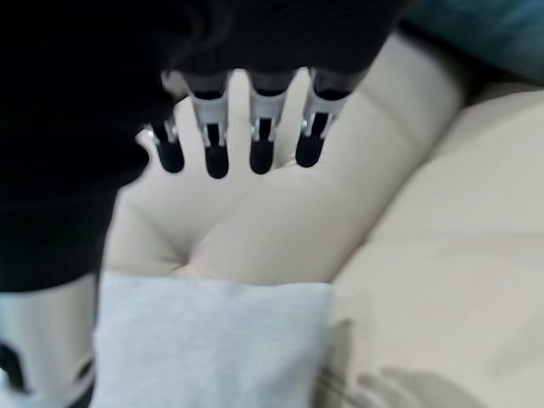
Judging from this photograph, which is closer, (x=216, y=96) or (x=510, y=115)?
(x=216, y=96)

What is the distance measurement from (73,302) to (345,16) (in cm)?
8.0

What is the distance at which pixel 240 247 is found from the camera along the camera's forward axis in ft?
1.357

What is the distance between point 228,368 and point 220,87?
0.201 m

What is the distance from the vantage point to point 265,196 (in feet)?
1.426

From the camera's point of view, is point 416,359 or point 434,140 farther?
point 434,140

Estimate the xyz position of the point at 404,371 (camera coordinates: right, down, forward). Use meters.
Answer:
(0.113, 0.144, 0.271)

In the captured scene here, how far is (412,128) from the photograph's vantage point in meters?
0.521

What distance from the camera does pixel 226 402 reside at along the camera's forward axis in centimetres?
21.2

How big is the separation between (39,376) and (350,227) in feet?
1.359

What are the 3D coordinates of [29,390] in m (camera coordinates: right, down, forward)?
(-0.052, 0.040, 0.060)

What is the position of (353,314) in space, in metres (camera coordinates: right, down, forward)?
(0.090, 0.123, 0.350)

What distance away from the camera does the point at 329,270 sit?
418 mm

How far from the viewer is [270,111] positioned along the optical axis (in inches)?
5.81

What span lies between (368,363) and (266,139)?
237mm

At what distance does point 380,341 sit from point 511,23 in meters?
0.436

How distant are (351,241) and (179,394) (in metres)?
0.300

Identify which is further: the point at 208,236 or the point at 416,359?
the point at 208,236

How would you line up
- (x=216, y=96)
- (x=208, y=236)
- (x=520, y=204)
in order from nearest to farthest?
(x=216, y=96) < (x=520, y=204) < (x=208, y=236)

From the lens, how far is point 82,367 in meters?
0.067

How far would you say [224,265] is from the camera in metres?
0.410

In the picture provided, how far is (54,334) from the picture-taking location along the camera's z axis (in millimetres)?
59

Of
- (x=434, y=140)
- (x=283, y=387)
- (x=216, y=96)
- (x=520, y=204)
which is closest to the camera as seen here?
(x=216, y=96)
